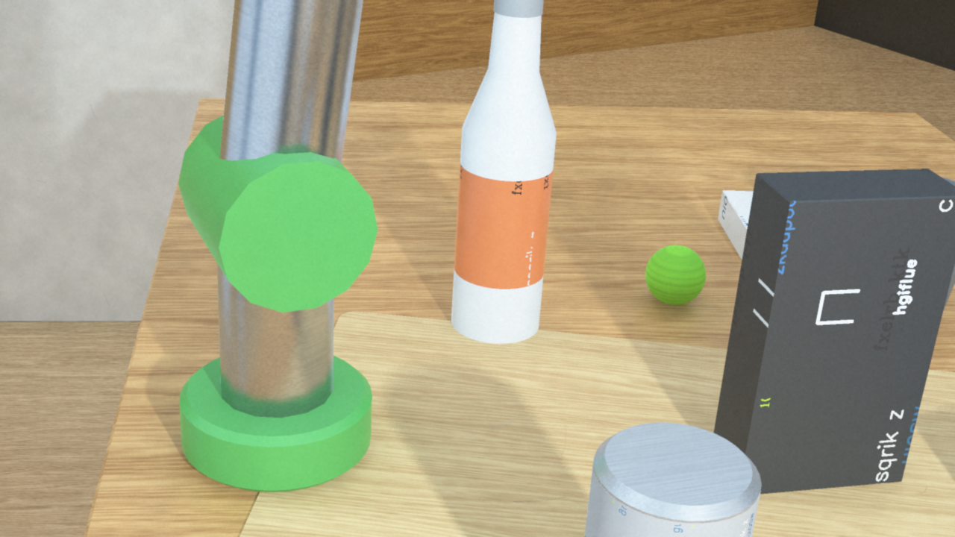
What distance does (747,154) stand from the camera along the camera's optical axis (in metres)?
1.205

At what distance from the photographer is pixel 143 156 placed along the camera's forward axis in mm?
2112

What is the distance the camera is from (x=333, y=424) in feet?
2.168

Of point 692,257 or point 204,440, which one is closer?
point 204,440

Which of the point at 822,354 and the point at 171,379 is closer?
the point at 822,354

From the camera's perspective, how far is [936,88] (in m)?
3.968

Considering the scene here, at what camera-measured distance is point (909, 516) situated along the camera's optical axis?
0.676m

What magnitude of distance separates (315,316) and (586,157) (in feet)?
1.862

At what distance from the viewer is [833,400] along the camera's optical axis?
0.669 m

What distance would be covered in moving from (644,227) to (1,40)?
53.91 inches

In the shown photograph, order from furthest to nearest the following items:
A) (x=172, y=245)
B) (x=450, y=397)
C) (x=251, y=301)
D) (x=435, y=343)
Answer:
1. (x=172, y=245)
2. (x=435, y=343)
3. (x=450, y=397)
4. (x=251, y=301)

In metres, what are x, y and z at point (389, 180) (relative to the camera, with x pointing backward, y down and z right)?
(-1.088, -0.077, -0.076)

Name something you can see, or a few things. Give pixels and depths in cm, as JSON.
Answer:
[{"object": "ball", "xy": [675, 274], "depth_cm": 87.2}, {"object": "box", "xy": [835, 324], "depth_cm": 64.7}]

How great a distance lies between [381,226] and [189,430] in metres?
0.359

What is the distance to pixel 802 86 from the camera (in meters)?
3.891

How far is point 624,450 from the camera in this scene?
0.498 m

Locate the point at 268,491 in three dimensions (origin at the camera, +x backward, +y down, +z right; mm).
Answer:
(-660, 118, -110)

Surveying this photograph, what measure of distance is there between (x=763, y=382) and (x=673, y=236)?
0.369 m
